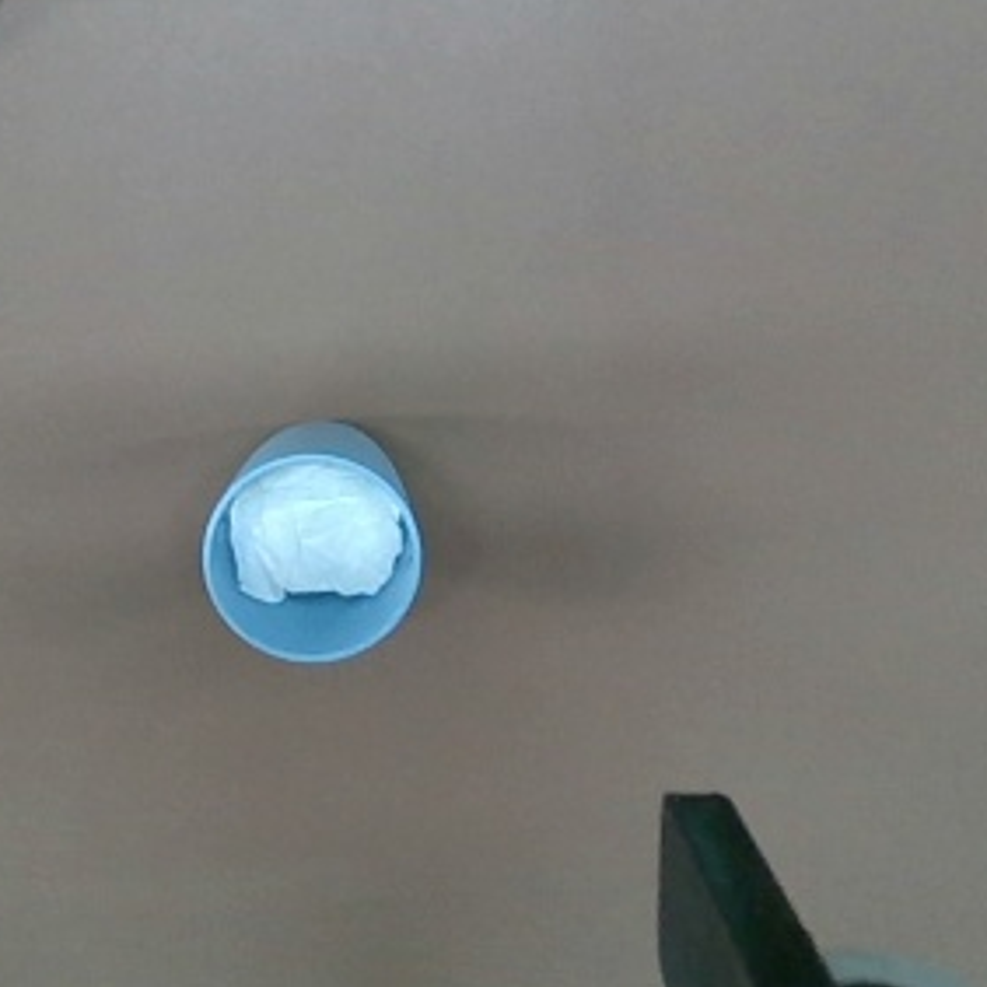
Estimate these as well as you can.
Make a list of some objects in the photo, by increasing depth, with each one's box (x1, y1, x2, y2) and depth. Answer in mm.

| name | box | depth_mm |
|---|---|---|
| blue cup | [203, 424, 424, 665] | 518 |
| white crumpled paper | [228, 462, 402, 602] | 543 |

